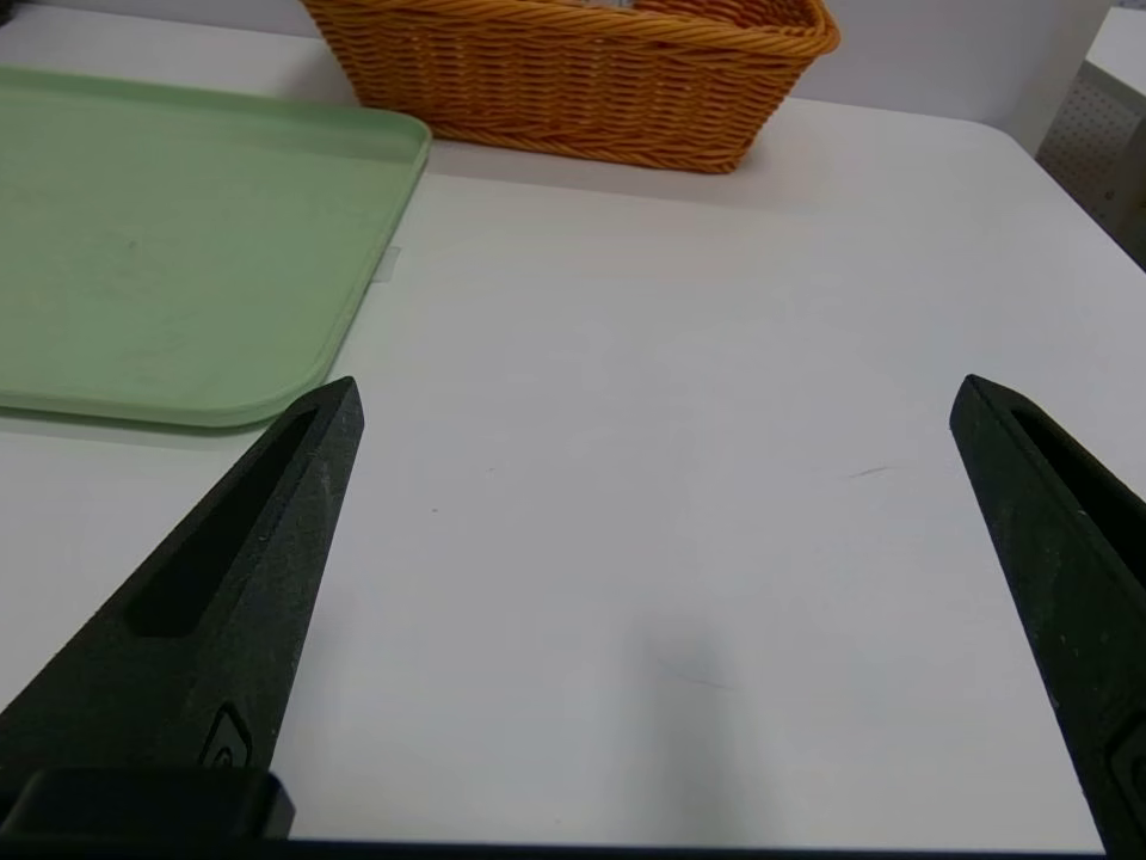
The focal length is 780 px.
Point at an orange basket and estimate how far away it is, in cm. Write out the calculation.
Position in the image: (581, 84)
Edge pixels: (352, 87), (793, 87)
Apparent span = 793 − 352 = 441 px
Actual span ≈ 24.5 cm
Distance from the camera = focal length × actual span ÷ apparent span = 780 × 24.5 ÷ 441 = 43.3 cm
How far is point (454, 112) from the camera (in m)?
0.444
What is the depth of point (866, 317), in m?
0.358
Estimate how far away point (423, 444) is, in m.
0.266
